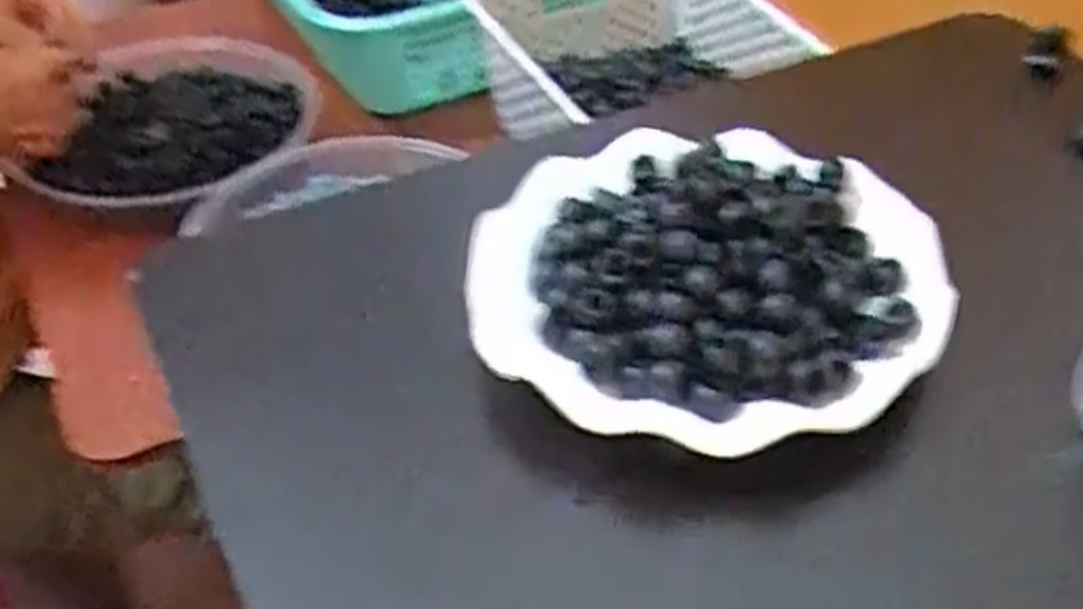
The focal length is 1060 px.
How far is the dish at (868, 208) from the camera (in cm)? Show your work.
Opposite edges: (463, 291), (958, 294)
Actual size ≈ 19.4 cm
Apparent size = sqrt((958 - 463)^2 + (294 - 291)^2) = 495 px
Distance = focal length * actual size / apparent size = 1060 * 19.4 / 495 = 41.5 cm
